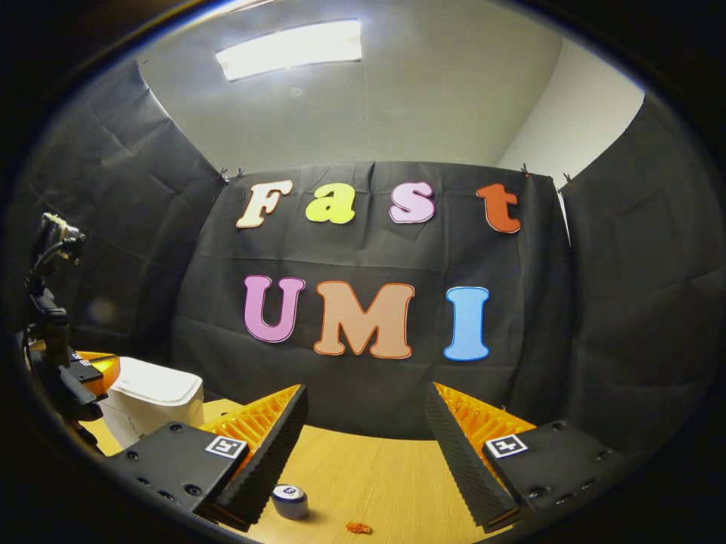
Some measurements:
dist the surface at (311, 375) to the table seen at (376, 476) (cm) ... 46
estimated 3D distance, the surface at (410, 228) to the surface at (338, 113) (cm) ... 197
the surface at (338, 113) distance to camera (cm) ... 206
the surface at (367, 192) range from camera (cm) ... 122
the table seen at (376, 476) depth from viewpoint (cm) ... 43
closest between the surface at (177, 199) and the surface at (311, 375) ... surface at (311, 375)
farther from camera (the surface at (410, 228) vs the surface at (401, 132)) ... surface at (401, 132)
